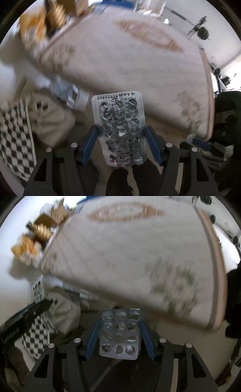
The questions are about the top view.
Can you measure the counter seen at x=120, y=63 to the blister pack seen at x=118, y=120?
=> roughly 221 millimeters
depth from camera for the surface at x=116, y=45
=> roughly 301 millimeters
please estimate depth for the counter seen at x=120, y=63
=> roughly 280 millimeters
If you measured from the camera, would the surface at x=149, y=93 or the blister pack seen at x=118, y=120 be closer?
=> the blister pack seen at x=118, y=120
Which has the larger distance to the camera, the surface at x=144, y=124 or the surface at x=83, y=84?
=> the surface at x=83, y=84
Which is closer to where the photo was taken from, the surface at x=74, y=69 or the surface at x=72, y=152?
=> the surface at x=72, y=152
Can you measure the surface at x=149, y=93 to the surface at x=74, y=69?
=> roughly 243 millimeters
